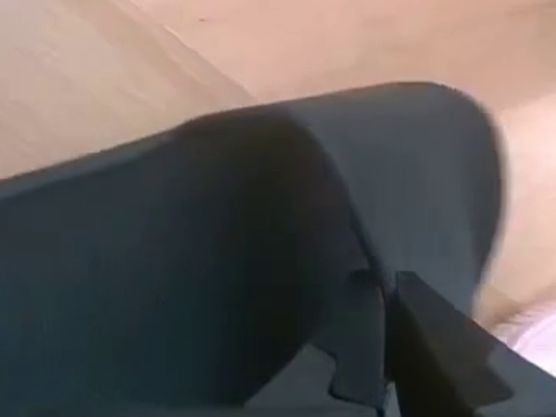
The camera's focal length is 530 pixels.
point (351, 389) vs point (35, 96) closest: Point (351, 389).
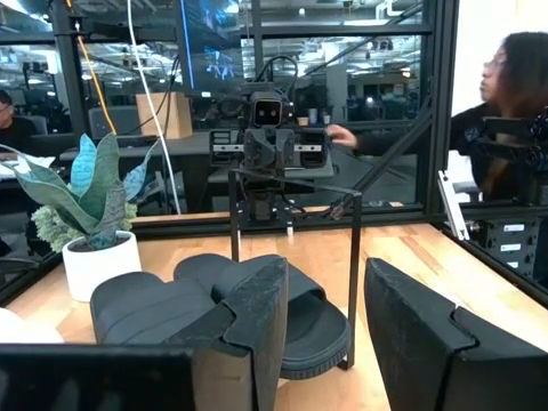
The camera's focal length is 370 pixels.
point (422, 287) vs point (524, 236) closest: Point (422, 287).
